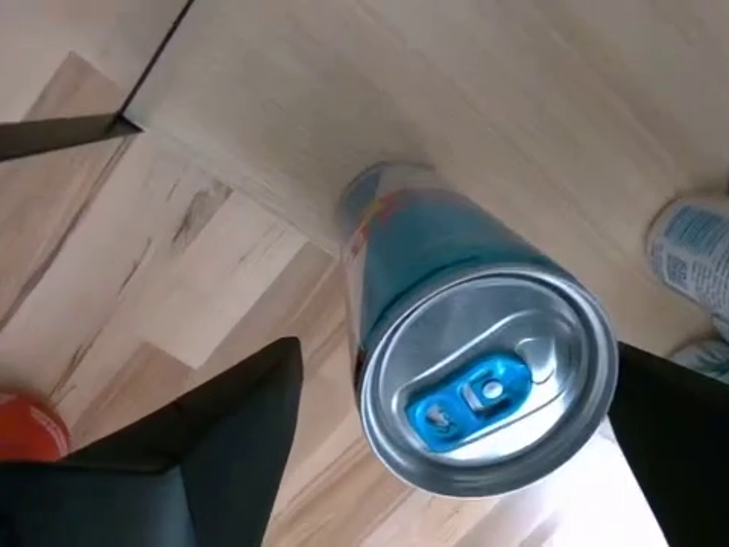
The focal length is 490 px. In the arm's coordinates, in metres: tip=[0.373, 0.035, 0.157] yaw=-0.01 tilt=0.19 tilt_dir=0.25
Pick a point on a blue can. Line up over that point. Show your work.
Blue can: at (482, 365)
Spot straight below the gripper: (464, 357)
Offset right in the image ≈ 0.000 m
Offset up in the image ≈ 0.006 m
Image right, in the arm's axes = (cos(yaw), sin(yaw)) = (cos(-0.01), sin(-0.01)) = (1.000, -0.010)
Image up, in the arm's axes = (-sin(yaw), cos(yaw)) = (0.010, 1.000)
Move = offset right * image right + offset up * image up = 0.000 * (1.000, -0.010) + 0.006 * (0.010, 1.000) = (0.000, 0.006) m
Target = tip + move = (0.373, 0.035) + (0.000, 0.006) = (0.373, 0.041) m
Length of the move = sqrt(0.000^2 + 0.006^2) = 0.006 m
Lined up to begin with (within 0.02 m)? 0.006 < 0.02, so yes
